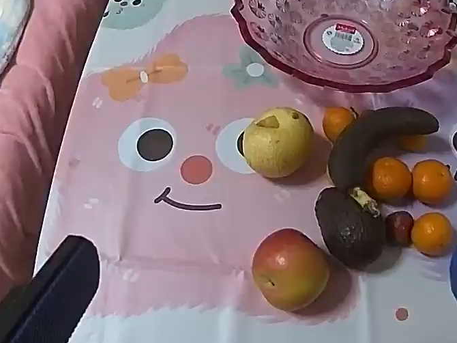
Based on the image, is the yellow pear more than 140 mm across?
No

To bring the dark banana to the red apple, is the motion to the right or to the left in the image?
Left

Is the red apple thinner than 160 mm in width?
Yes

